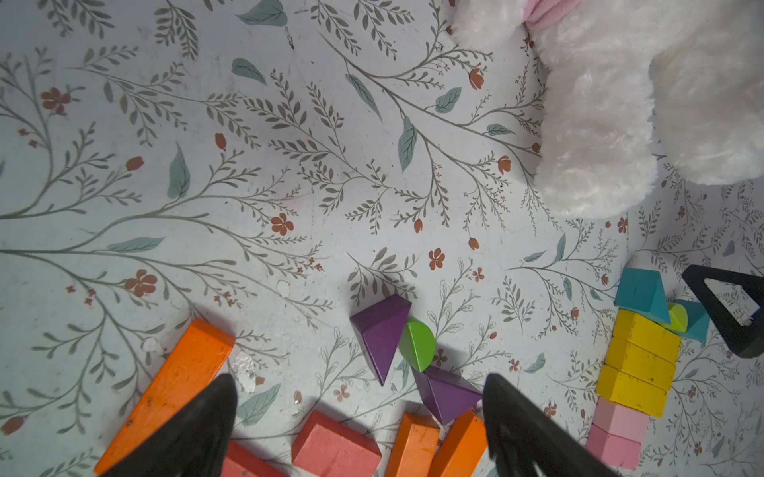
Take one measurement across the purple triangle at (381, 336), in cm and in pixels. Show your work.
True span: about 3.3 cm
Edges: (353, 326), (398, 343)
Apparent span = sqrt((398 - 353)^2 + (343 - 326)^2) = 48 px
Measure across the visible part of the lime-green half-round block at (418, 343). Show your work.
True span: about 3.1 cm
Edges: (411, 364), (425, 324)
Apparent span = sqrt((425 - 411)^2 + (364 - 324)^2) = 42 px
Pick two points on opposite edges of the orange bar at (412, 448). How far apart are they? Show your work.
True span: about 3.3 cm
Edges: (394, 443), (433, 455)
Apparent span = sqrt((433 - 394)^2 + (455 - 443)^2) = 41 px
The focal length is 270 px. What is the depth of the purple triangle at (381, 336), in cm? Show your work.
Depth = focal length * true span / apparent span = 270 * 3.3 / 48 = 18.6 cm
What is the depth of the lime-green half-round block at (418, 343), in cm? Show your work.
Depth = focal length * true span / apparent span = 270 * 3.1 / 42 = 19.9 cm
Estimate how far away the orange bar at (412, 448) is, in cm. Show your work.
Depth = focal length * true span / apparent span = 270 * 3.3 / 41 = 21.7 cm
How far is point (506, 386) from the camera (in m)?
0.082
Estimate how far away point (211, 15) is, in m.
0.171
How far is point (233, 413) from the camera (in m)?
0.080
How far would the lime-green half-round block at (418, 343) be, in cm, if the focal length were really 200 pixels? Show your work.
Depth = focal length * true span / apparent span = 200 * 3.1 / 42 = 14.8 cm
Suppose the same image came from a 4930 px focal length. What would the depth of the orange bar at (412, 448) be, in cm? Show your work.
Depth = focal length * true span / apparent span = 4930 * 3.3 / 41 = 396.8 cm
